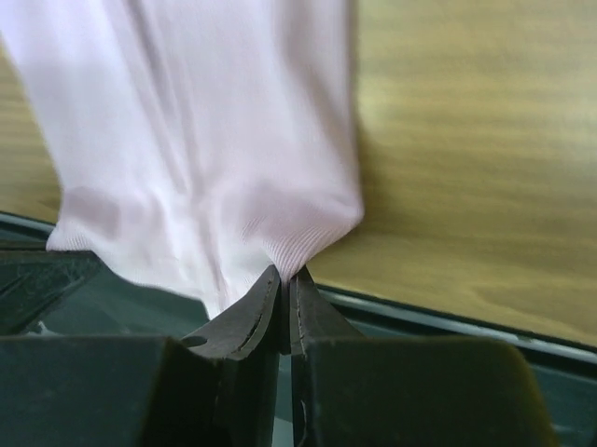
pixel 576,269 depth estimate = 15 cm
Euclidean distance pixel 366,84 to pixel 268,150 = 5 cm
spatial distance pixel 155,108 to pixel 576,269 = 20 cm
